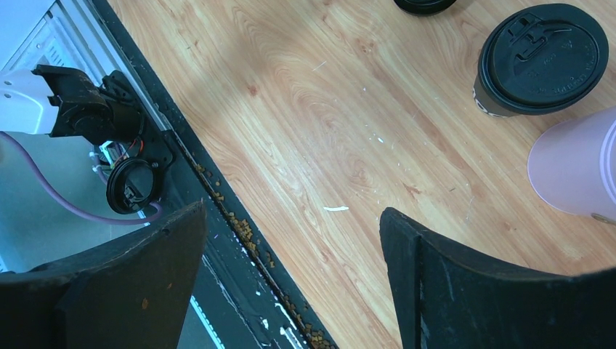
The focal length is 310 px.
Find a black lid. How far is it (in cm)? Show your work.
Position in the image: (544, 52)
Edge pixels: (504, 21), (585, 95)
Span in the image = sqrt((585 - 504)^2 + (95 - 21)^2) = 110 px
Real span ≈ 8.7 cm
Depth = focal length * real span / span in the image = 310 * 8.7 / 110 = 24.5 cm
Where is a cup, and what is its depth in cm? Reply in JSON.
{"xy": [572, 158], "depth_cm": 26.3}
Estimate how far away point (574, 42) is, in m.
0.244
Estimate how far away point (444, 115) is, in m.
0.380
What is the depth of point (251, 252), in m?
0.475
